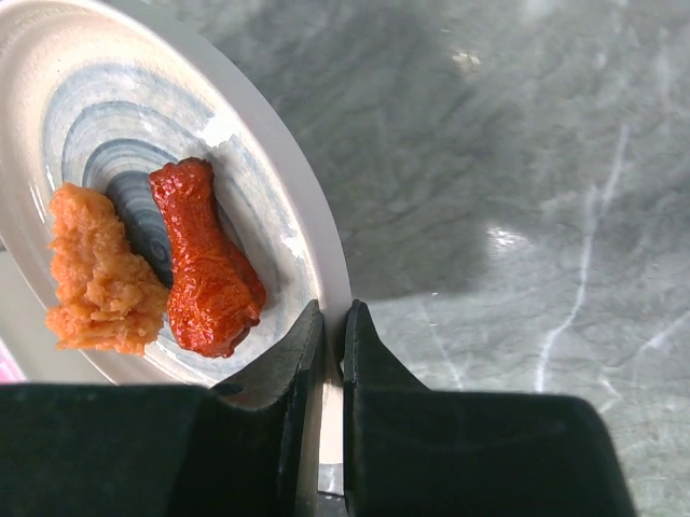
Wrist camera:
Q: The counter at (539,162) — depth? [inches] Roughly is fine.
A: 6 inches
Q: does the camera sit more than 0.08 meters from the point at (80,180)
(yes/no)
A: yes
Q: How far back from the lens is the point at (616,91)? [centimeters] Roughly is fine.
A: 14 centimeters
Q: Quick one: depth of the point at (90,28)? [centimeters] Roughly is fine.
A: 13 centimeters
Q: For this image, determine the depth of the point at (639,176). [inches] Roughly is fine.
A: 6 inches
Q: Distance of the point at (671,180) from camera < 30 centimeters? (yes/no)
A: yes
